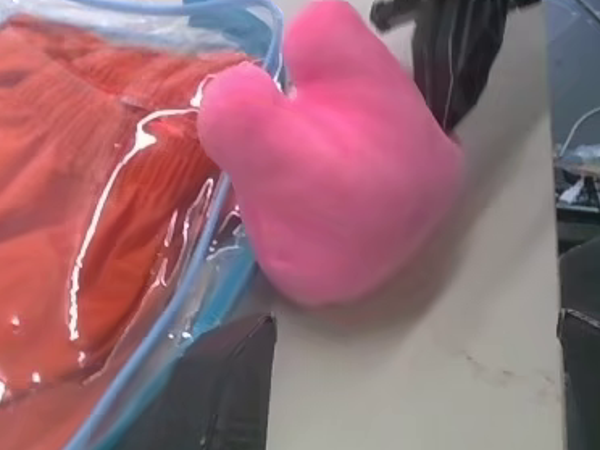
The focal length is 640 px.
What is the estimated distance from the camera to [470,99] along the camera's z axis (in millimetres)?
250

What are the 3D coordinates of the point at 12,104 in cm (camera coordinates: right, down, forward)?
(-11.7, -4.9, 27.3)

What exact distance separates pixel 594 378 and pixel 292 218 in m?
0.136

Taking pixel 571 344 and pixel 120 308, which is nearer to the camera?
pixel 571 344

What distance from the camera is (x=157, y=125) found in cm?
25.7

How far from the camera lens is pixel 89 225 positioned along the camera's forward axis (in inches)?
9.26

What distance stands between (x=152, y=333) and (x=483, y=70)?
15.9 cm

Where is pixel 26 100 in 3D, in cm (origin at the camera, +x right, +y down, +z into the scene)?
(-11.1, -5.0, 27.4)

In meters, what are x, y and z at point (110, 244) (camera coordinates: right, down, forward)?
(-0.067, 0.007, 0.231)

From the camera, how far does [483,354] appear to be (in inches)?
9.13

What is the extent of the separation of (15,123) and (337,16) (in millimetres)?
140

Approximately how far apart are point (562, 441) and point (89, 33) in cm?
26.5

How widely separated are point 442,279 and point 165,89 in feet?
0.451

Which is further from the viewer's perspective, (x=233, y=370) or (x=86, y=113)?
(x=86, y=113)

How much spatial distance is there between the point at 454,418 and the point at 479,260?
0.227ft

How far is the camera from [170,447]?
0.064m

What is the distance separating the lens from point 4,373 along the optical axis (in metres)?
0.205

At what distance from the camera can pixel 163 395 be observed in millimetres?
71

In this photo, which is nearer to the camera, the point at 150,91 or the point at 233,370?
the point at 233,370

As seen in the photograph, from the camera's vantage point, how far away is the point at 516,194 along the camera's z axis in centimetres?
27.7

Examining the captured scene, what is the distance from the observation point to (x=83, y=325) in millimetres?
215

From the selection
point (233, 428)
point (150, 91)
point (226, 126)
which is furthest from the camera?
point (150, 91)

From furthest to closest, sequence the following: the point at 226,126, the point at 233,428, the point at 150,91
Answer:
1. the point at 150,91
2. the point at 226,126
3. the point at 233,428
